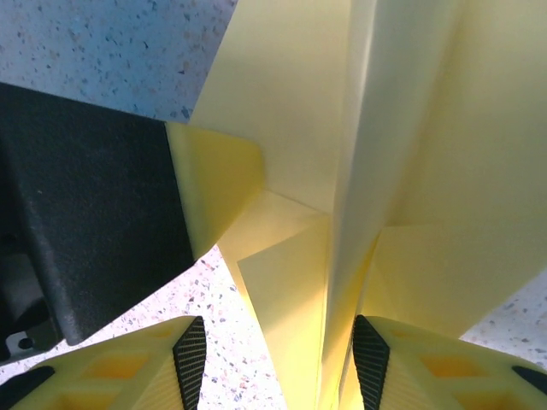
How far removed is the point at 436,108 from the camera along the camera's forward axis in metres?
0.102

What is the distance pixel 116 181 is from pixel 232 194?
1.25 inches

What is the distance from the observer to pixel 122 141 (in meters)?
0.073

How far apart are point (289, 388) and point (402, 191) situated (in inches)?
3.49

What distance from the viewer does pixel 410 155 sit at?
0.105 metres

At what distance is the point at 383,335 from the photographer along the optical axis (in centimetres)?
7.5

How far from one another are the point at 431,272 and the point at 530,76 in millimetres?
63

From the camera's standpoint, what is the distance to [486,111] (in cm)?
9.7

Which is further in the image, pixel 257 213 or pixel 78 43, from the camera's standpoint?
pixel 78 43

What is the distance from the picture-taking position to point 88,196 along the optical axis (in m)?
0.071

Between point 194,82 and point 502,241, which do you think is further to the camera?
point 194,82

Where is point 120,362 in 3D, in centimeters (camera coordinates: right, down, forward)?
(-3.3, 3.3, 7.0)

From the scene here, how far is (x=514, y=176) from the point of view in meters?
0.097

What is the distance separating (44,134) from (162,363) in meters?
0.051

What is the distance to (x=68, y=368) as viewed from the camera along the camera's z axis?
63 millimetres

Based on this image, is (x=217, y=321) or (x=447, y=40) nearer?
(x=447, y=40)

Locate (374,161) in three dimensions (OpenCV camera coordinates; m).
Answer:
(0.032, -0.015, 0.108)

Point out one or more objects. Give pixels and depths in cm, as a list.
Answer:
- paper plane [410,128]: 10.4 cm
- black housing [85,213]: 7.2 cm
